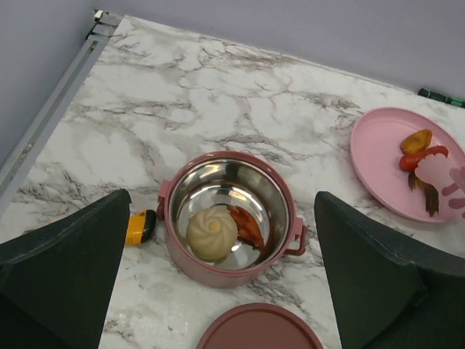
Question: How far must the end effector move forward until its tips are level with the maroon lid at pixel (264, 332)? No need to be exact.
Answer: I'd say 1 cm.

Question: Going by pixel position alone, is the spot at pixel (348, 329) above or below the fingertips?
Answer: In the photo, the spot at pixel (348, 329) is below the fingertips.

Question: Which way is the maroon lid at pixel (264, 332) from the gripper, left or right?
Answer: Right.

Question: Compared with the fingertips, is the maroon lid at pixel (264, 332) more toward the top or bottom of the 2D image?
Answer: The maroon lid at pixel (264, 332) is closer to the bottom edge than the fingertips.

